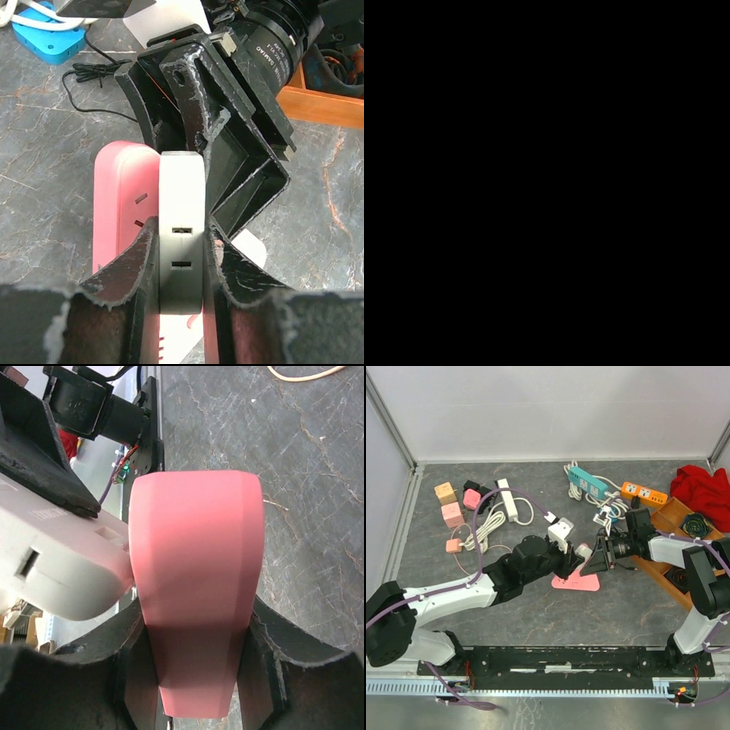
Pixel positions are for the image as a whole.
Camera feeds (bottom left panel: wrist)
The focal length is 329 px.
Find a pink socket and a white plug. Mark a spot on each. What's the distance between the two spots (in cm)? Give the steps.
Pink socket: at (197, 540), depth ≈ 7.1 cm
White plug: at (11, 548), depth ≈ 8.9 cm
Gap across the image ≈ 5.1 cm
Depth gap = 8.9 - 7.1 = 1.8 cm
Total distance = √(gap across the image² + depth gap²) = √(5.1² + 1.8²) = 5.4 cm
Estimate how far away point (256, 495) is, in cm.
7.2
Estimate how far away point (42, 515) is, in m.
0.097
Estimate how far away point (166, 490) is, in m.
0.071
